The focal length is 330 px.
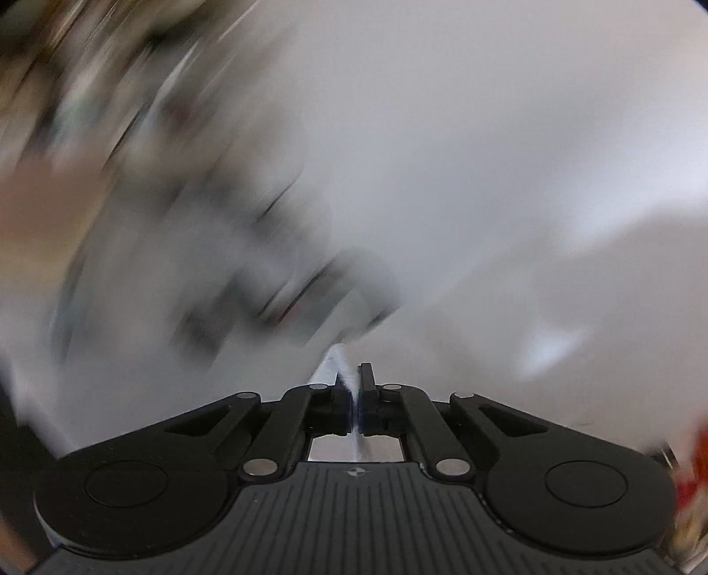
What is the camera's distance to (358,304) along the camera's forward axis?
61.7 centimetres

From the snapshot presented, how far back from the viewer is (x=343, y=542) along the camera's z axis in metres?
0.04

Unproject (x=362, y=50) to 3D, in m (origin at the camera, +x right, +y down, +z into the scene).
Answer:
(0.013, -0.435, 0.468)

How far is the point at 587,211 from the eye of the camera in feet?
1.56

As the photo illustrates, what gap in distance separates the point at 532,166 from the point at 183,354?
57.7 cm

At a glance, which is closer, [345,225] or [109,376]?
[109,376]

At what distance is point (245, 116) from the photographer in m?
0.55

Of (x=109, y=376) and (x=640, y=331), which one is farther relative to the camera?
(x=640, y=331)

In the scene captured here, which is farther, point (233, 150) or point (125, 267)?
point (233, 150)

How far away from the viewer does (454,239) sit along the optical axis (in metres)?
0.56

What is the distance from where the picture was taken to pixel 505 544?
0.04 meters

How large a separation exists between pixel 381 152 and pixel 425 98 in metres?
0.13

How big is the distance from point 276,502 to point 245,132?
25.58 inches

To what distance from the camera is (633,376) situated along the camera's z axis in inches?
21.53

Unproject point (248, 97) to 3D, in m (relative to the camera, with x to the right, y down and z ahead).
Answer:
(-0.204, -0.386, 0.536)

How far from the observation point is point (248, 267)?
49.9cm

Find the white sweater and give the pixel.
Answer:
(338,360)

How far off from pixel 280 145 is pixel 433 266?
0.36 metres
